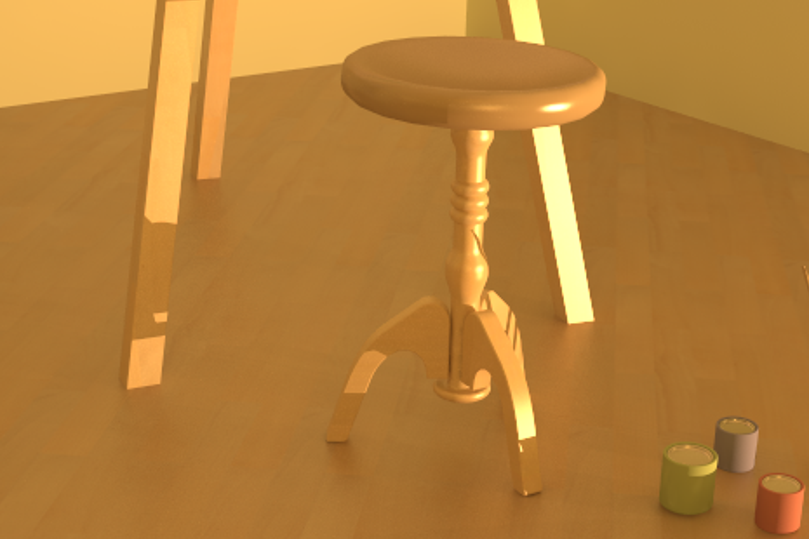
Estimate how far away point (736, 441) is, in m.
2.15
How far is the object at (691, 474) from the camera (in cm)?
205.9
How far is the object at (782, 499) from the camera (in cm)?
202.4
